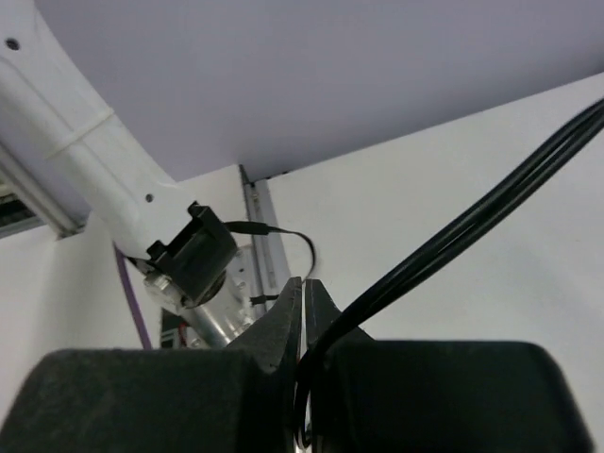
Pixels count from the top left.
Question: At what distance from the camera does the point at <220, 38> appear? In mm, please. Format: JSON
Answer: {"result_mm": 500}

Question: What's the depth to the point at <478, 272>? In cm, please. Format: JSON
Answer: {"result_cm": 41}

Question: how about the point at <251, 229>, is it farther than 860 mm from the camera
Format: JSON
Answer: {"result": false}

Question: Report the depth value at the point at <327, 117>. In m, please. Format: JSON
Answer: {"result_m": 0.61}

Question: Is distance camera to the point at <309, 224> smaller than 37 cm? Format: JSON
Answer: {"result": false}

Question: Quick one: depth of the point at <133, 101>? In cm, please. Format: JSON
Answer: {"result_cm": 53}

